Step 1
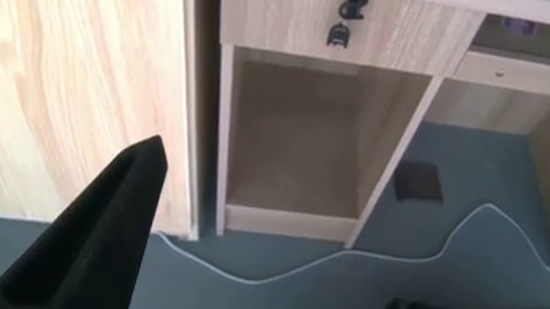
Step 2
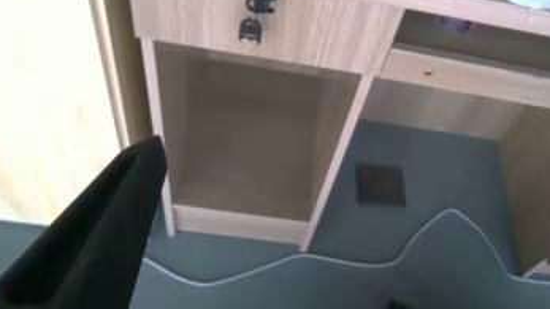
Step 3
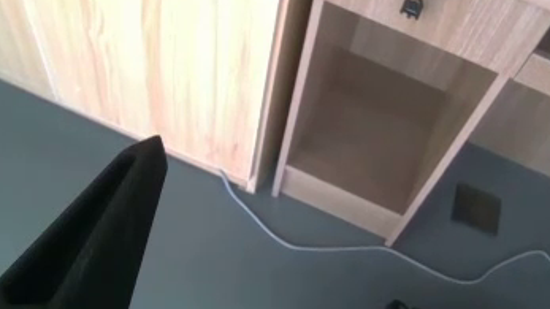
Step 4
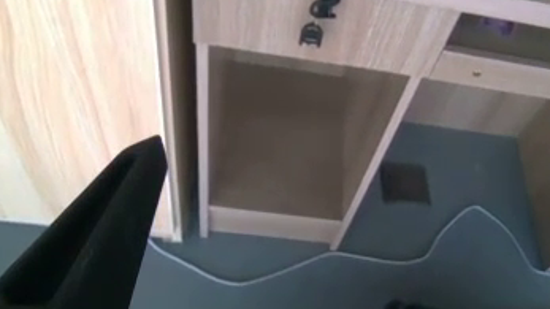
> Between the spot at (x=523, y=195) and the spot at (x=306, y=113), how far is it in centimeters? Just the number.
59.0
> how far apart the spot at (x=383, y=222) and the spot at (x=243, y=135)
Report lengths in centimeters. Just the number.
37.1
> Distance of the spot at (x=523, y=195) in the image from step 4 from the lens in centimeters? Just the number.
124.6
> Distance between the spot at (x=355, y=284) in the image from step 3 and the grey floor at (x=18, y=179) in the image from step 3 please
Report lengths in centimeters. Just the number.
73.3
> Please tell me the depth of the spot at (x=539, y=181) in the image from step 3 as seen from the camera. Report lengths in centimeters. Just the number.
127.7
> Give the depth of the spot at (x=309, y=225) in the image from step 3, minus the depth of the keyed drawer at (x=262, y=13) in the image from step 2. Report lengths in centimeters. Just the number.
55.7
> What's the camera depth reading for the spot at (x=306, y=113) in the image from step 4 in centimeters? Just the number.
115.2
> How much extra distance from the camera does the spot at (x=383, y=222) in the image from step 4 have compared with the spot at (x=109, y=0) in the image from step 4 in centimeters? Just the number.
58.3
